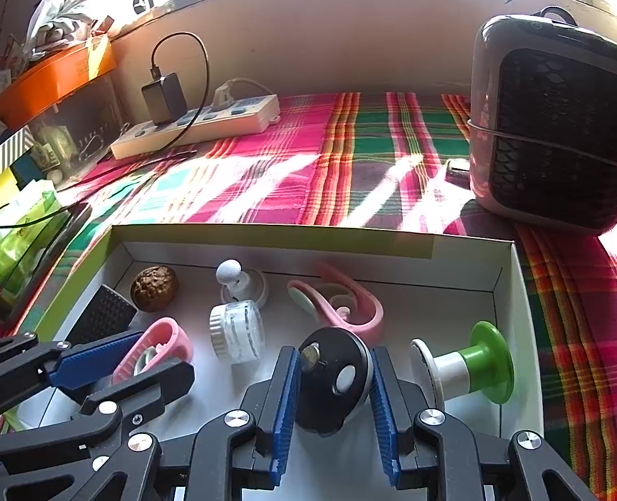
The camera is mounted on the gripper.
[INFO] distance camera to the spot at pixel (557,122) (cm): 12.4
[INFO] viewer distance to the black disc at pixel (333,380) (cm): 10.6
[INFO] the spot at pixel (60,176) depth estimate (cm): 44.0
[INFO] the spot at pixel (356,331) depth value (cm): 12.5
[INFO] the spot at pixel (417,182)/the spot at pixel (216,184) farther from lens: spot at pixel (216,184)
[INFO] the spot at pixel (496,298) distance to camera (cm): 13.9
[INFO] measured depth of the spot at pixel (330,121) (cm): 35.0
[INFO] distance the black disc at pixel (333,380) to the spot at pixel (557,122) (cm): 17.1
